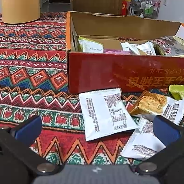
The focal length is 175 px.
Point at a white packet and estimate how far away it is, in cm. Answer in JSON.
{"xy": [107, 114], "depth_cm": 21.3}
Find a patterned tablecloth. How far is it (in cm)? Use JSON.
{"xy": [12, 62], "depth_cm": 31.2}
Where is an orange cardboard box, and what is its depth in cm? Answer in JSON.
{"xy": [147, 72], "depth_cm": 25.2}
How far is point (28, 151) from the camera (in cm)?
7.0
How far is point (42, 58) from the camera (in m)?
0.338
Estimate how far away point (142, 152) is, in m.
0.172
